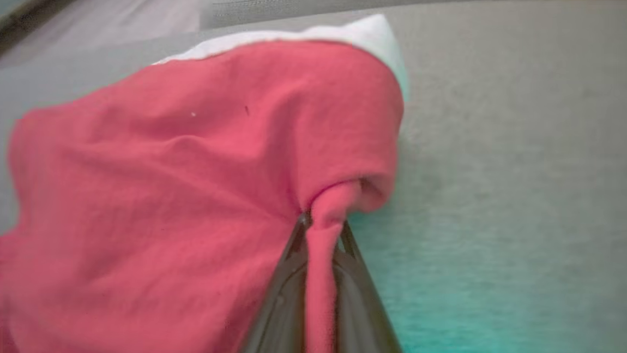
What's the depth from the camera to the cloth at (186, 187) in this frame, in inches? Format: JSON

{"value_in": 3.6}

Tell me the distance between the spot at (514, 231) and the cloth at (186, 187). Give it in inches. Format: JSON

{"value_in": 4.8}

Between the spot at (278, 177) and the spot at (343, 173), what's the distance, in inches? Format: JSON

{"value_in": 0.9}

